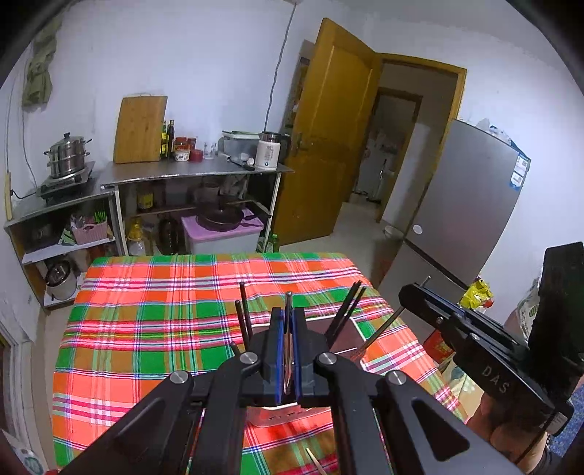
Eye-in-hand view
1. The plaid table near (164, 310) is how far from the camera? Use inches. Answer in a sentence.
Looking through the camera, the plaid table near (164, 310) is about 15 in away.
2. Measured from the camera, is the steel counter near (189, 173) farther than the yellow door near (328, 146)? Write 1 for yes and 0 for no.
0
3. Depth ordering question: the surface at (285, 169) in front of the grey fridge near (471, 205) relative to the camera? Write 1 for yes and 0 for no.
0
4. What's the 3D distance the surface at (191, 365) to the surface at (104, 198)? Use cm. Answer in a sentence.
Measured in 3D, the distance from the surface at (191, 365) to the surface at (104, 198) is 104 cm.
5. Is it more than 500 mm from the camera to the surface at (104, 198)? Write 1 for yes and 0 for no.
1
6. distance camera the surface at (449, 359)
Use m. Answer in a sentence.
From the lens, the surface at (449, 359) is about 1.02 m away.
